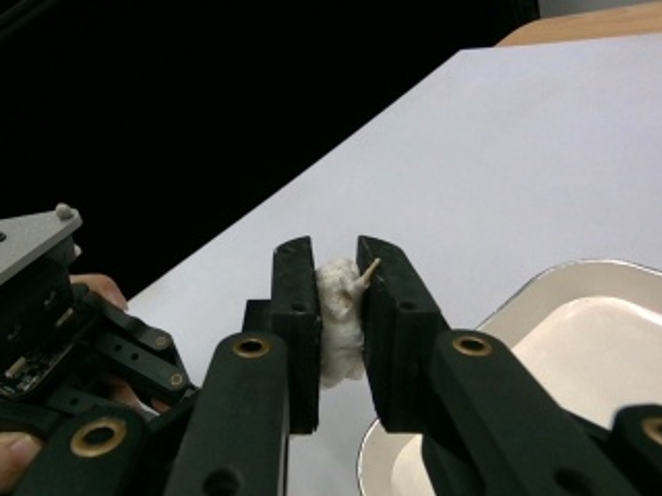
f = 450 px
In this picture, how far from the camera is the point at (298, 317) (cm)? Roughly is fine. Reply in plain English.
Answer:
The z-distance from the camera to the point at (298, 317) is 8 centimeters.
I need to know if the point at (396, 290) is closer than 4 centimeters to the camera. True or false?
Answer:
false
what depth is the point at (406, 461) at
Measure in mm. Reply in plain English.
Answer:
The point at (406, 461) lies at roughly 203 millimeters from the camera.
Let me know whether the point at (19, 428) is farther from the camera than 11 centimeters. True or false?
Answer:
true
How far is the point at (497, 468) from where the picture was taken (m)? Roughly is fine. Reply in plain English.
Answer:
The point at (497, 468) has a depth from the camera of 0.05 meters.
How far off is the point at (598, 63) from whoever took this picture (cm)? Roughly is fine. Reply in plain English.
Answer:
The estimated depth of the point at (598, 63) from the camera is 39 centimeters.
